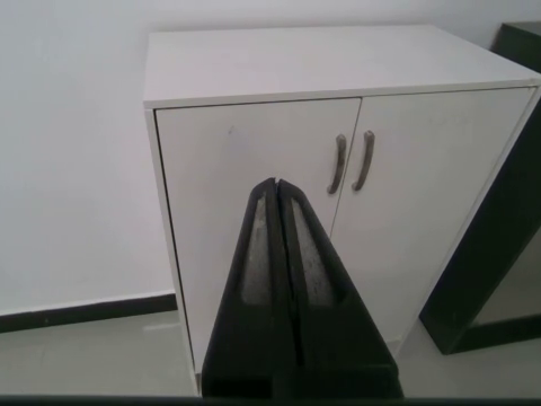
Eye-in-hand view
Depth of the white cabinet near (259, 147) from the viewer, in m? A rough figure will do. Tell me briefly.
Measured from the camera, the white cabinet near (259, 147) is 0.51 m away.
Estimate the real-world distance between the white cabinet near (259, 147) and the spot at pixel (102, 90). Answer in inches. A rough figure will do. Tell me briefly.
Straight-line distance, the white cabinet near (259, 147) to the spot at pixel (102, 90): 16 in.
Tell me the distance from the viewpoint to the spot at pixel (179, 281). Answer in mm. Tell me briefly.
Relative to the camera, the spot at pixel (179, 281) sits at a depth of 632 mm.
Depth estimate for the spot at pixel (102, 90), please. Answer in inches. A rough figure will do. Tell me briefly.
The estimated depth of the spot at pixel (102, 90) from the camera is 28 in.
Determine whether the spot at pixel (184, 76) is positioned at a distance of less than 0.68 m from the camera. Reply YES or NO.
YES
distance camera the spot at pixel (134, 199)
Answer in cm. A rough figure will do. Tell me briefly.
The distance between the lens and the spot at pixel (134, 199) is 89 cm.
